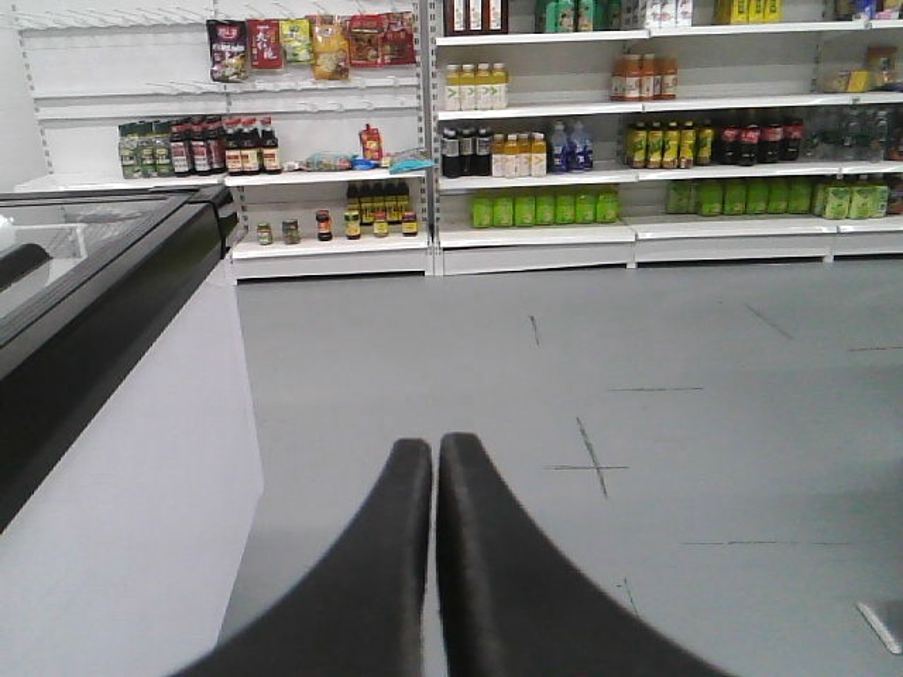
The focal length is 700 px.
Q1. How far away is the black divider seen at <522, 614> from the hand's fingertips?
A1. 5.3 cm.

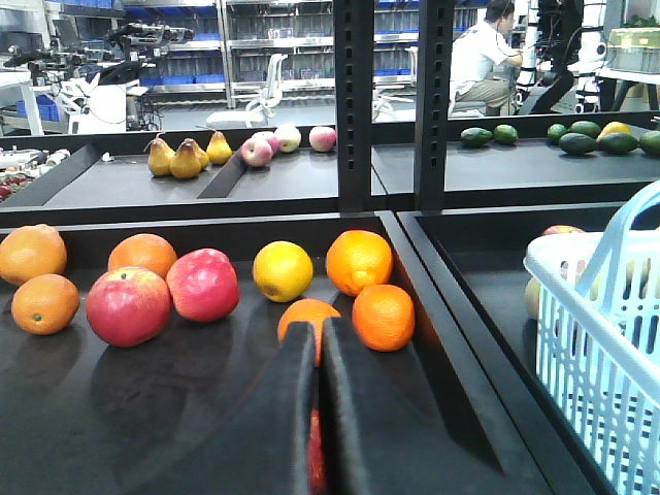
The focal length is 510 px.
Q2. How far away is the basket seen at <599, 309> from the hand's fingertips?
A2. 32.9 cm.

